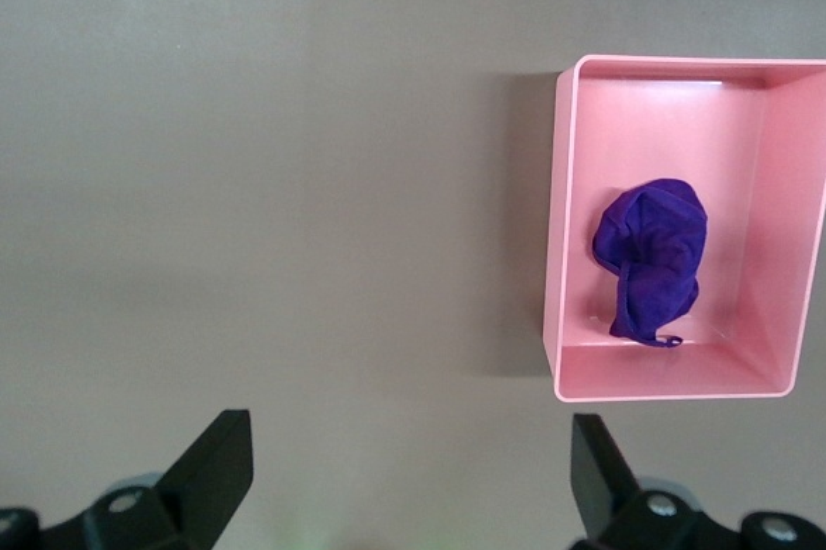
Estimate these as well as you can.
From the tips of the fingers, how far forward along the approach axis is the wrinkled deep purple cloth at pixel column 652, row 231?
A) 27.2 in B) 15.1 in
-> B
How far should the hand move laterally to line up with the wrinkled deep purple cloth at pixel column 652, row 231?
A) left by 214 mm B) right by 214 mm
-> B
